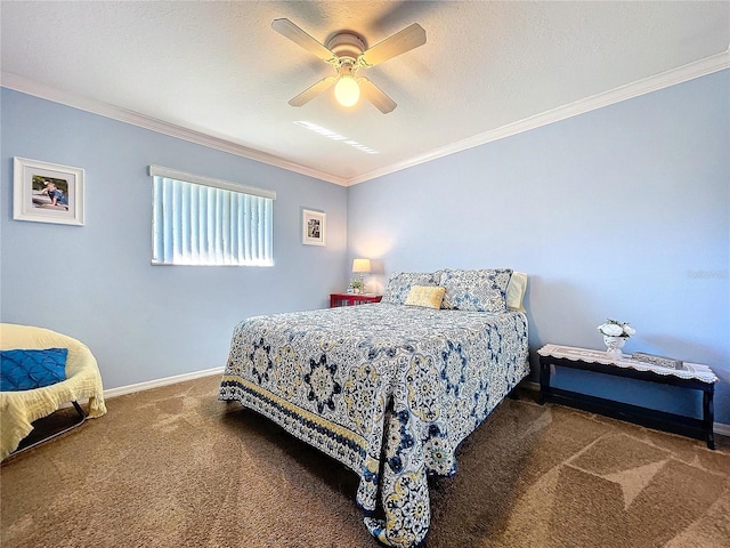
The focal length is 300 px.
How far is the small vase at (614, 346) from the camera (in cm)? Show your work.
Opposite edges: (614, 336), (614, 359)
Actual span ≈ 17.7 cm
Apparent span = 359 − 336 = 23 px
Distance = focal length × actual span ÷ apparent span = 300 × 17.7 ÷ 23 = 230.9 cm
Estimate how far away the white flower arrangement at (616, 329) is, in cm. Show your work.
Opposite edges: (597, 327), (635, 332)
Actual span ≈ 28.9 cm
Apparent span = √((635 − 597)² + (332 − 327)²) = 38 px
Distance = focal length × actual span ÷ apparent span = 300 × 28.9 ÷ 38 = 228.2 cm
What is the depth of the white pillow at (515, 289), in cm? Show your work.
Opposite edges: (519, 272), (513, 310)
Actual span ≈ 37.6 cm
Apparent span = √((519 − 513)² + (310 − 272)²) = 38 px
Distance = focal length × actual span ÷ apparent span = 300 × 37.6 ÷ 38 = 296.8 cm
